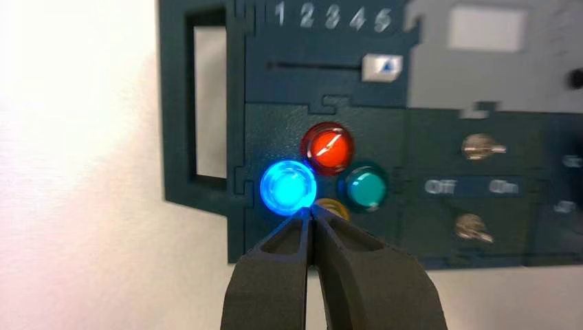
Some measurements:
Q: The red button located at [326, 142] width? Give it in m. No need to be exact. Number only.
A: 0.03
Q: Tell me if the green button located at [367, 187] is wider than 0.01 meters. True or false?
A: True.
